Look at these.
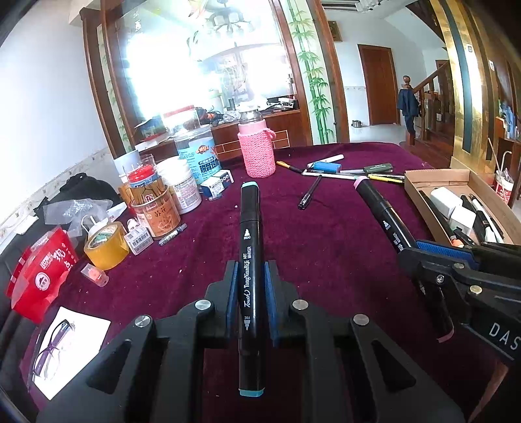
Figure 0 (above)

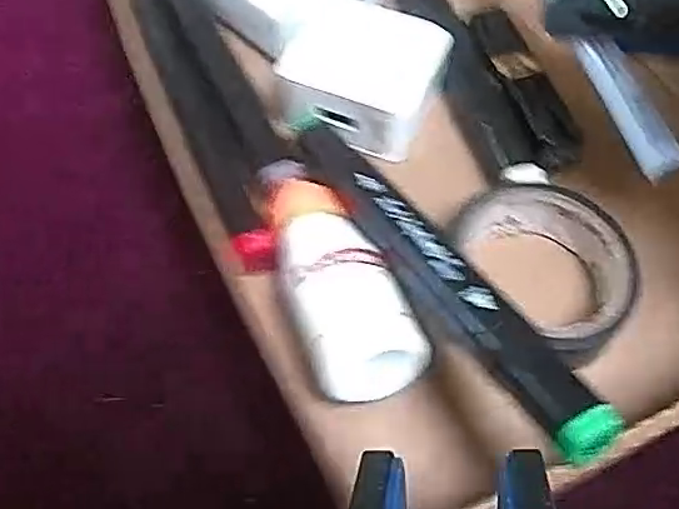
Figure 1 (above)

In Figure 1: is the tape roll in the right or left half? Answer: right
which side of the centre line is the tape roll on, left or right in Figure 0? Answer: left
